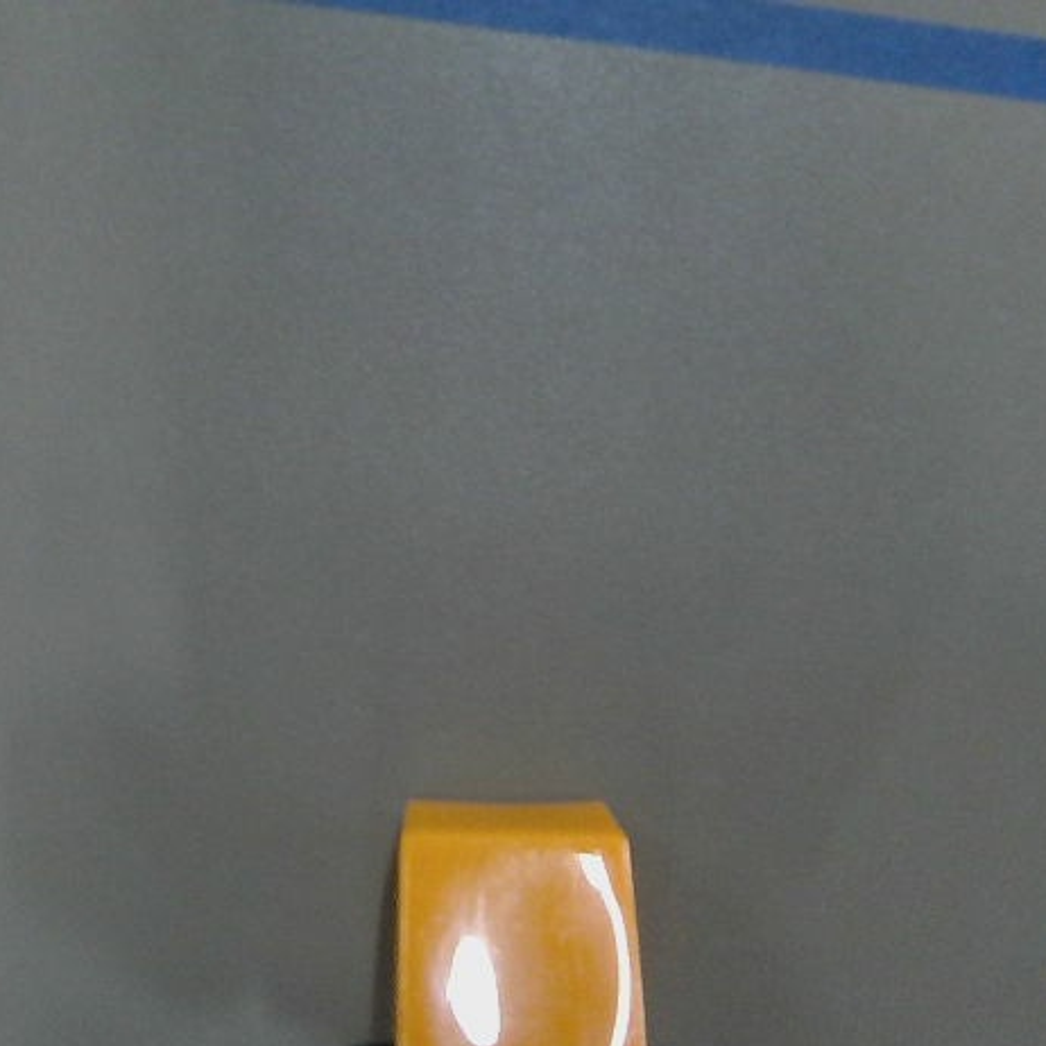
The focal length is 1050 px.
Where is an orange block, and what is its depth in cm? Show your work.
Pixel: (517, 893)
Opposite edges: (399, 944), (637, 944)
Size in pixels = 637 - 399 = 238 px
Actual size ≈ 3.1 cm
Distance = focal length * actual size / size in pixels = 1050 * 3.1 / 238 = 13.7 cm
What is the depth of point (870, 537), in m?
0.16
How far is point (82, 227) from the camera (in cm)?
16.4
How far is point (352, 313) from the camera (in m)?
0.16
